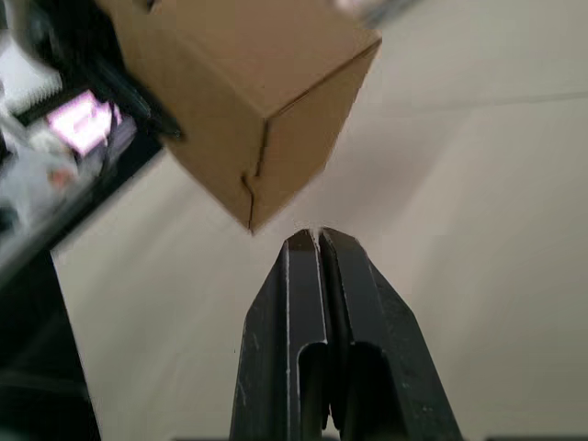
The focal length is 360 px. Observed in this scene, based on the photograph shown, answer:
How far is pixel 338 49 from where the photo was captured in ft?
0.436

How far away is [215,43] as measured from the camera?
0.123m

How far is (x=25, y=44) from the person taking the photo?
18.3cm

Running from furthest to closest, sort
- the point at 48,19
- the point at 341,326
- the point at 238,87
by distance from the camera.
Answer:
the point at 48,19, the point at 238,87, the point at 341,326

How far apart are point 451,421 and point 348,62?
11.8 cm

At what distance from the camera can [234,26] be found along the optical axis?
0.419 feet

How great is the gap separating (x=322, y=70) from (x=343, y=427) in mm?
109

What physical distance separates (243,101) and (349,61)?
44mm

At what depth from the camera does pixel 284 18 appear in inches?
5.28

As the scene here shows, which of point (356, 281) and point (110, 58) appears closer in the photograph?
point (356, 281)

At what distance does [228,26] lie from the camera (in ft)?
0.417

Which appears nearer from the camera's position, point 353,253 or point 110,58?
point 353,253

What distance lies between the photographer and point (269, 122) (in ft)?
0.385

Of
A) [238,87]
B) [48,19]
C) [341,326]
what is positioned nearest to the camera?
[341,326]

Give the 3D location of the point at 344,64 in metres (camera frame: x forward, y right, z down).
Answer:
(0.131, 0.019, -0.056)

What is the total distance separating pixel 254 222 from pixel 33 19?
0.145m

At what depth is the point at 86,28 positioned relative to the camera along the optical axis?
17.2cm

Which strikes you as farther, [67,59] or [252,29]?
[67,59]

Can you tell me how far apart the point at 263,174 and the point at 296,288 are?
0.084 meters

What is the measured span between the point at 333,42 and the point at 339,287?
102 millimetres

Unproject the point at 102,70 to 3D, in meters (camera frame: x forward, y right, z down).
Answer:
(0.176, -0.094, -0.073)

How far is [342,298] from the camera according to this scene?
66 mm

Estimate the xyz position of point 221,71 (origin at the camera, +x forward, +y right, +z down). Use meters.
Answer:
(0.118, -0.024, -0.049)
